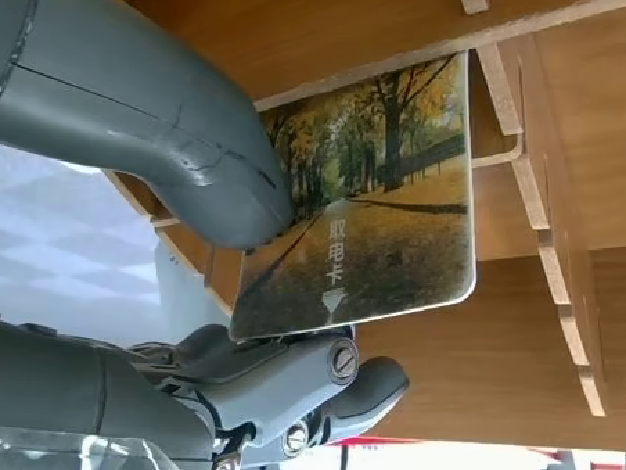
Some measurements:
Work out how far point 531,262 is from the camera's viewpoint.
approximately 225 mm

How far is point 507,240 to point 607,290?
approximately 36 mm

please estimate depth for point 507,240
approximately 220 mm

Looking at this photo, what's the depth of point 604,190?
approximately 190 mm

